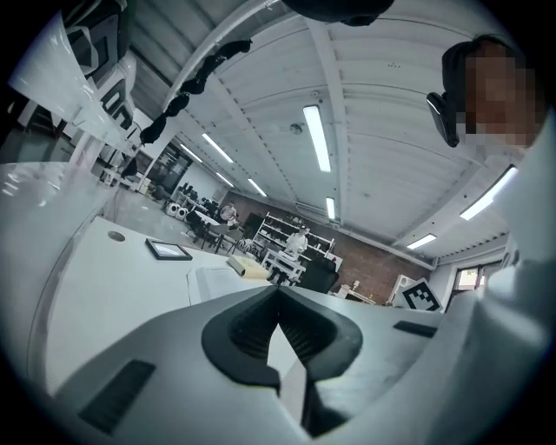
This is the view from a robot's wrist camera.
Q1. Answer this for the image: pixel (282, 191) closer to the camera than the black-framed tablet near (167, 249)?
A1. nope

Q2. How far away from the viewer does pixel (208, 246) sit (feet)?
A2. 10.5 ft

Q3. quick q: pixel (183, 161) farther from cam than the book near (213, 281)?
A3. yep

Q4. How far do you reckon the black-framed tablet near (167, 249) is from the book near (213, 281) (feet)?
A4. 0.7 ft

